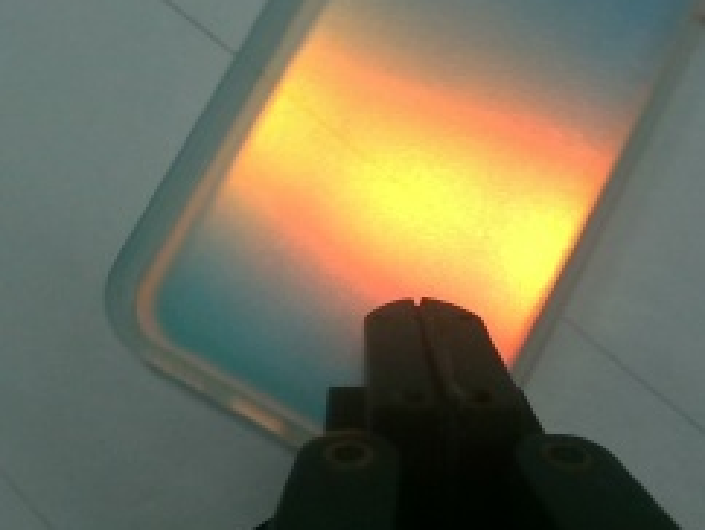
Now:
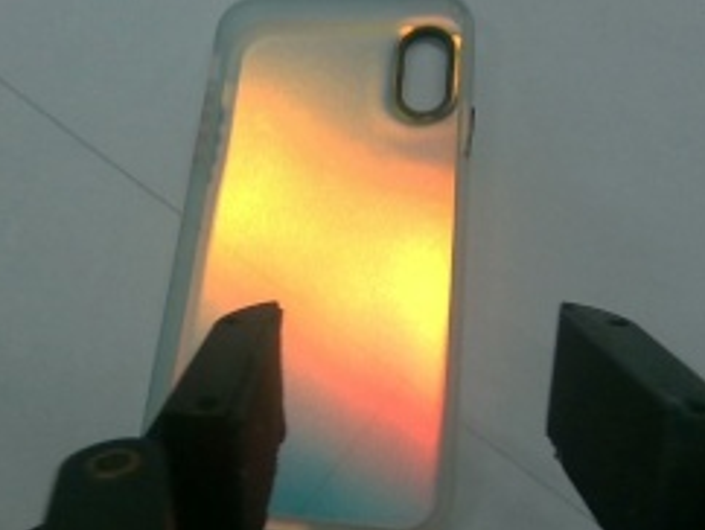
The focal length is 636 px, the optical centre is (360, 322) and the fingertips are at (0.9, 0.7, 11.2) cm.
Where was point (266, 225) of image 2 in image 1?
[363, 83]
